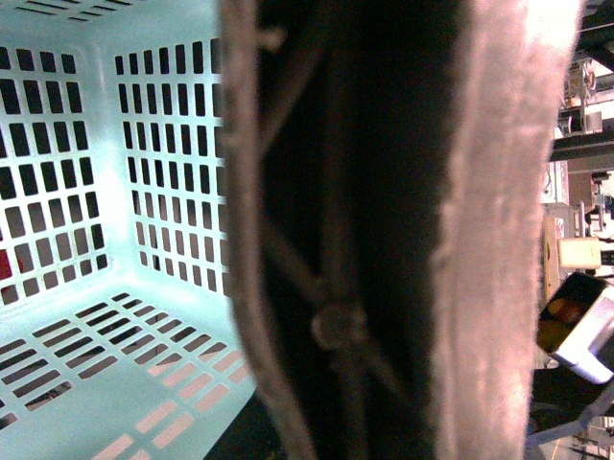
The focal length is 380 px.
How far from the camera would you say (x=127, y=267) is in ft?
1.090

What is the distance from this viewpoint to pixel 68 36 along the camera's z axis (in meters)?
0.256

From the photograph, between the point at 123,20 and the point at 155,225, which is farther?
the point at 155,225

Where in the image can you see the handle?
[345, 241]

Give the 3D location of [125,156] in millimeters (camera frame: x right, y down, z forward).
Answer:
(-143, -62, 300)

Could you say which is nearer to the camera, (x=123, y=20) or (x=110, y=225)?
(x=123, y=20)

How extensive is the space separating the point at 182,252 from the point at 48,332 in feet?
0.366

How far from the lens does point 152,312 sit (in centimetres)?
29.8

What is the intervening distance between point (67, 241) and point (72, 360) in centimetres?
9.3

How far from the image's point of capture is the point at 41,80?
25.4 cm

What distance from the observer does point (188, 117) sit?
0.854ft

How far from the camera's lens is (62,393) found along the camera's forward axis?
0.232 metres

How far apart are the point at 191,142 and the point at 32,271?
150 millimetres

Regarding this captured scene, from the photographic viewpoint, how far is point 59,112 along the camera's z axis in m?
0.267

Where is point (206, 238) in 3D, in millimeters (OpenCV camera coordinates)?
(-76, 2, 291)

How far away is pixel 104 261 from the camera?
325 millimetres

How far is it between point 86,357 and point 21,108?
0.559 ft

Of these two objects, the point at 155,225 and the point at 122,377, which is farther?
the point at 155,225
